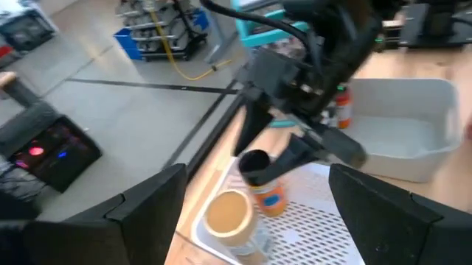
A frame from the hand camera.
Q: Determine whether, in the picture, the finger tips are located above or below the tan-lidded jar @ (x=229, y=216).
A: above
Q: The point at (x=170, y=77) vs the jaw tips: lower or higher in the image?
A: higher
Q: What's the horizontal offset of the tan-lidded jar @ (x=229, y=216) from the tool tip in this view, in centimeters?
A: 2.0 centimeters to the left
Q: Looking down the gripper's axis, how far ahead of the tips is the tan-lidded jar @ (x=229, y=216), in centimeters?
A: 12.4 centimeters
